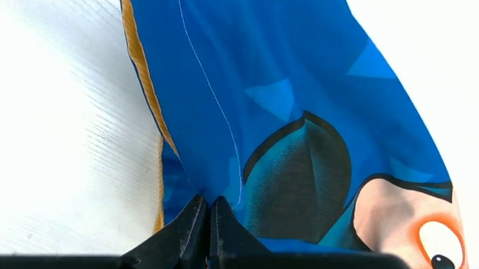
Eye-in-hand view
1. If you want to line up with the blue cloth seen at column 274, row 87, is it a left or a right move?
right
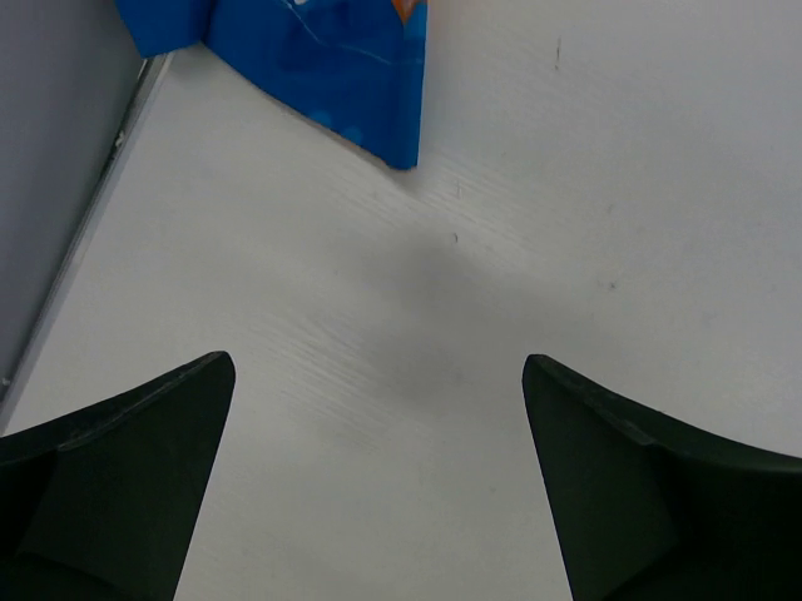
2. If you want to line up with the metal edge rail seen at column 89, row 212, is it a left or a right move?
left
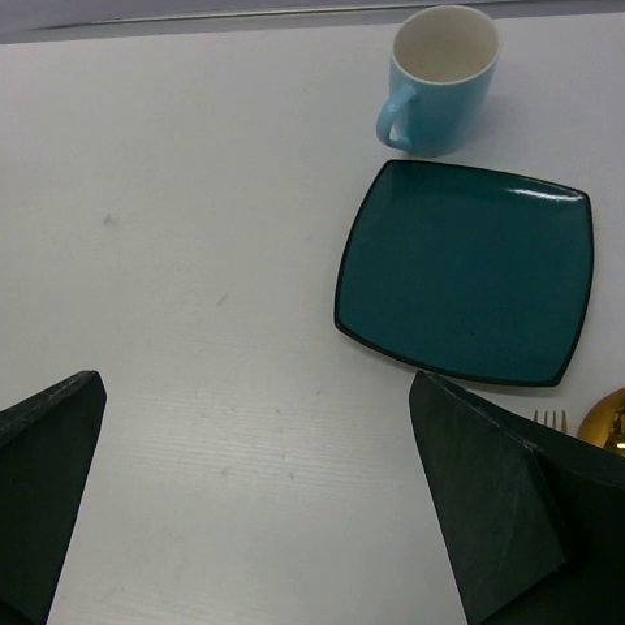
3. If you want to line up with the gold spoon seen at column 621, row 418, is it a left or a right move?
right
